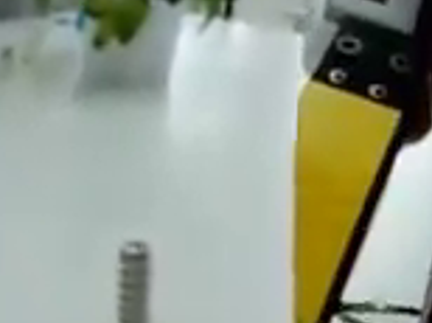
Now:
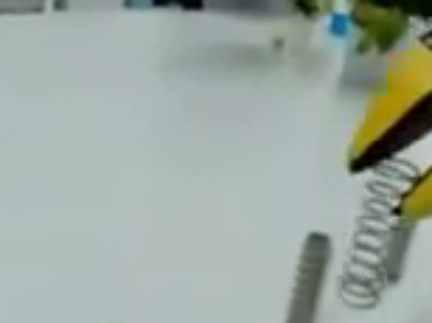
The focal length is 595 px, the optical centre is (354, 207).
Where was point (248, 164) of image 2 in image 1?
out of view
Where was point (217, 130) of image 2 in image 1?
out of view
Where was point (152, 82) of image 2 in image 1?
out of view
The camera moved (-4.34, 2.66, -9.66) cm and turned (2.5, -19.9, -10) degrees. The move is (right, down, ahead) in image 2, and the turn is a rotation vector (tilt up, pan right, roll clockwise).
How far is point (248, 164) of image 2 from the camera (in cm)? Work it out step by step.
Match in image 1: out of view, so can't triangulate
Depth by eye: about 51.0 cm
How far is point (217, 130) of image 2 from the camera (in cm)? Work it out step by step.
Match in image 1: out of view, so can't triangulate
Depth by eye: about 57.8 cm
